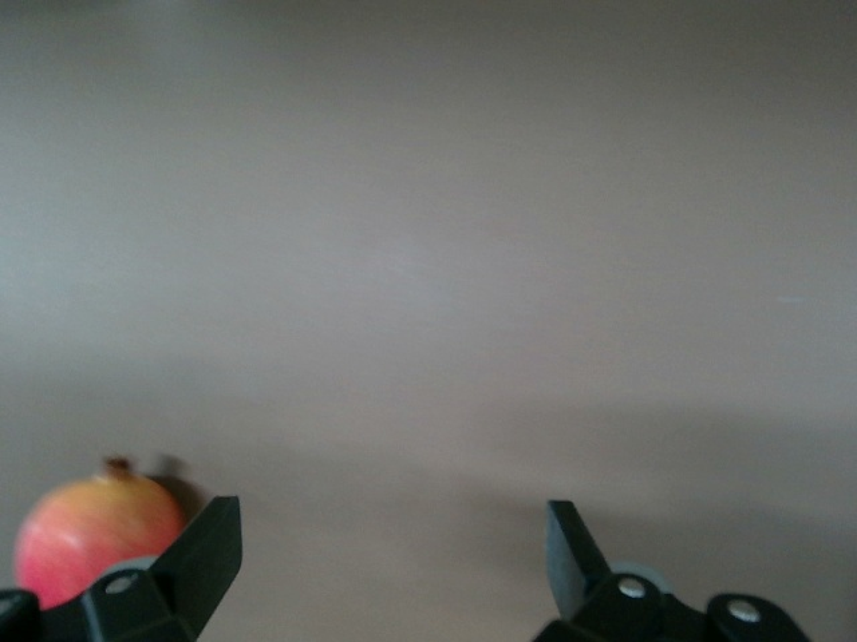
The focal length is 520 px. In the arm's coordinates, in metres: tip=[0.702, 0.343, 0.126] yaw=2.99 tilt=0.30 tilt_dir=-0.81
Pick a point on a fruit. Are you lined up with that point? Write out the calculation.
Fruit: pixel (102, 520)
Where the gripper would land: (466, 444)
Gap right in the image ≈ -0.185 m
Gap up in the image ≈ -0.034 m
Image right, in the arm's axes = (cos(yaw), sin(yaw)) = (cos(2.99), sin(2.99)) = (-0.989, 0.151)
Image up, in the arm's axes = (-sin(yaw), cos(yaw)) = (-0.151, -0.989)
Move = gap right · image right + gap up · image up = -0.185 · (-0.989, 0.151) + (-0.034) · (-0.151, -0.989) = (0.188, 0.006) m
Target = tip + move = (0.702, 0.343) + (0.188, 0.006) = (0.890, 0.349) m
Distance to move = √(0.188² + 0.006²) = 0.188 m
Lined up (within 0.02 m)? 0.188 ≥ 0.02, so no
